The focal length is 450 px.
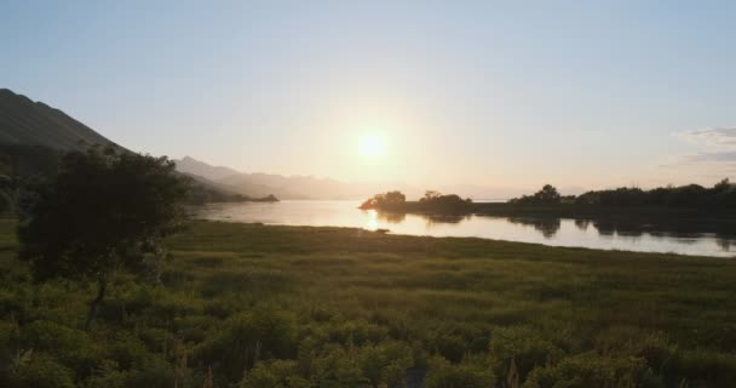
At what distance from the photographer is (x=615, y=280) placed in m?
25.1

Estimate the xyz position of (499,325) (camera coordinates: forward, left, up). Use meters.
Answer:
(15.58, -4.57, -4.57)

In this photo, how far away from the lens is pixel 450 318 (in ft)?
52.3

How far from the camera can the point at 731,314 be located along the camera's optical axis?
1766 centimetres

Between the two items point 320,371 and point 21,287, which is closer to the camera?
point 320,371

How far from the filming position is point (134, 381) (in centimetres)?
881

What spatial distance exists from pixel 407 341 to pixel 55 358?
28.6 ft

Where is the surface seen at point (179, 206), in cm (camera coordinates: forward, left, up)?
(1380, 581, -39)

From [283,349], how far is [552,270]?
71.7 ft

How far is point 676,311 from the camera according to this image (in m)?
18.7

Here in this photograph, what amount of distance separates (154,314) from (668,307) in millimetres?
20487

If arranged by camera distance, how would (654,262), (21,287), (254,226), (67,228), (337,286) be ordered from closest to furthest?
(67,228) → (21,287) → (337,286) → (654,262) → (254,226)

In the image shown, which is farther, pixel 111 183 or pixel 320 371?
pixel 111 183

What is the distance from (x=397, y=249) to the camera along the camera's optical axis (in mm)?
42312

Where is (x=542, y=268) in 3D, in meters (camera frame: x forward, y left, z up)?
(29.72, -11.62, -4.95)

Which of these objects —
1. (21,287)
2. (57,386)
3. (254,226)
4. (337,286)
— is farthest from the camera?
(254,226)

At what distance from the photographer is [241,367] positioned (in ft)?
35.5

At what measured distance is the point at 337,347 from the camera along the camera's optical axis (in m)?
11.5

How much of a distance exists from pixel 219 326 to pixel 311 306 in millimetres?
3732

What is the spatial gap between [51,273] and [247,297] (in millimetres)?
7232

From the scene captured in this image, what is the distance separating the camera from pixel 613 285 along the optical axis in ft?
79.0

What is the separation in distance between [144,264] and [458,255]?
95.5ft
